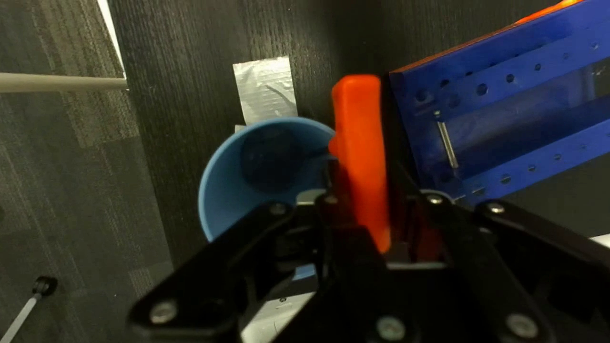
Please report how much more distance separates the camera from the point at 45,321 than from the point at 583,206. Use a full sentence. Taking the point at 583,206 as the reference, the point at 45,321 is farther away by 84.4 cm.
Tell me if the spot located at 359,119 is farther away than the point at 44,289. No.
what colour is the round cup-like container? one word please blue
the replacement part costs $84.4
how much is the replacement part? $84.4
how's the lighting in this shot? rather dim
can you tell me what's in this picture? a dark gripper with an orange piece is over a blue cup-like container on a dark wood-look surface, with a blue piece with holes in it off to the right.
